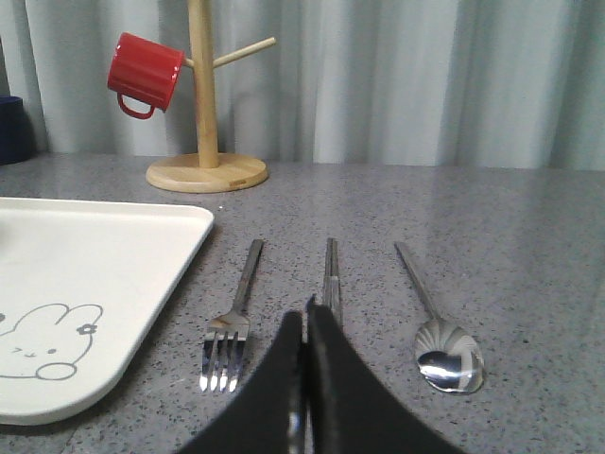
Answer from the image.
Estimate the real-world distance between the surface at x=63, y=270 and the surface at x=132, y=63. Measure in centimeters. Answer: Around 24.7 cm.
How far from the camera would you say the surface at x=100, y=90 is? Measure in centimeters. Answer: Around 66.8 cm.
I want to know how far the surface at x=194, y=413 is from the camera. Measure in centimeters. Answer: Around 22.6 cm.
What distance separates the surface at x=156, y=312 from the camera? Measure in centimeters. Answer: Around 28.4 cm.
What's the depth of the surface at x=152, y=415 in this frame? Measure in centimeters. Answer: Around 22.4 cm.
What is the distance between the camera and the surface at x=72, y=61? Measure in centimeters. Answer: Around 64.8 cm.
